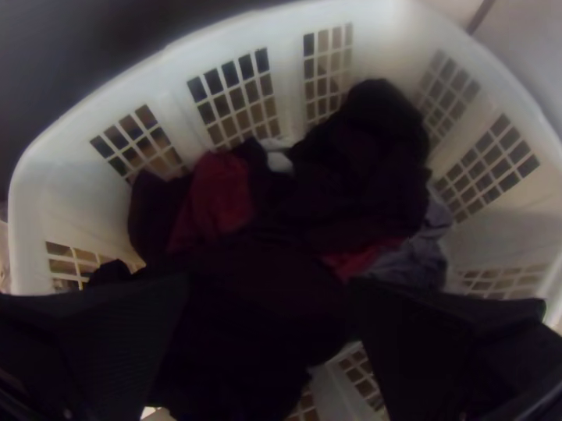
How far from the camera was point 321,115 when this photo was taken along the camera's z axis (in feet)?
1.32

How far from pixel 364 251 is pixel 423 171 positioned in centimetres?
13.1

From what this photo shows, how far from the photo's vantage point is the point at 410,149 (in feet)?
1.06

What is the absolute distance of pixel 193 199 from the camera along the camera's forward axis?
0.32 m

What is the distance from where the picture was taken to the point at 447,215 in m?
0.33

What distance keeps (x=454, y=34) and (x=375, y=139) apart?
19.0cm

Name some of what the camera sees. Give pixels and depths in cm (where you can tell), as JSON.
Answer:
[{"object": "rumpled grey cloth", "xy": [414, 262], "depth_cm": 32.5}, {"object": "white basket", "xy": [43, 195], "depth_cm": 20.6}, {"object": "crumpled red cloth", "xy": [221, 195], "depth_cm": 31.5}, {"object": "clothes", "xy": [252, 313]}]

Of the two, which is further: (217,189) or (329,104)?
(329,104)

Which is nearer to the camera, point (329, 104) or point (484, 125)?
point (484, 125)

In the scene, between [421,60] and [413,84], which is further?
[413,84]

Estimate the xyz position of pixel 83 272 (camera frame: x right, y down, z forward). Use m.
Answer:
(-0.210, 0.066, 0.226)

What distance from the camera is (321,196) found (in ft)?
0.94

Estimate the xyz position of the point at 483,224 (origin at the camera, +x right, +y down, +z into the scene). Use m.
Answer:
(0.299, 0.018, 0.314)

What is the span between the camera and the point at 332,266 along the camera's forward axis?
27.8cm

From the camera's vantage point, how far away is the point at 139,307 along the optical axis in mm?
68

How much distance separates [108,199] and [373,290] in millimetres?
323

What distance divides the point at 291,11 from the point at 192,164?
0.24 meters

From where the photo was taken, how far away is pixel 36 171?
0.20 metres
